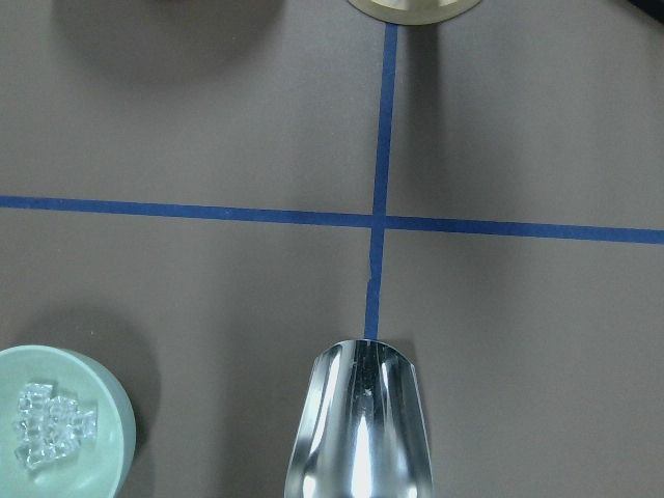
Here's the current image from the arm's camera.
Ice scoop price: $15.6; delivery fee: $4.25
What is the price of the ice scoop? $15.6
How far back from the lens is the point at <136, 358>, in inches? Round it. 15 inches
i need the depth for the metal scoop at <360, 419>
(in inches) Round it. 13 inches
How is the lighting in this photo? The lighting is fairly dim and soft, with faint shadows on the surface.
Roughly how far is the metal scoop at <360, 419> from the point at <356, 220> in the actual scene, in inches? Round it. 6 inches
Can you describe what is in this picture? A shiny metal scoop-like object points over a grey surface marked with crossing blue lines, with a pale green container of clear chunks at the lower left and part of a pale round object at the top.
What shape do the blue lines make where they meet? A cross
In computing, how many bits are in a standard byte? Eight bits
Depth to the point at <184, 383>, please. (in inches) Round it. 15 inches
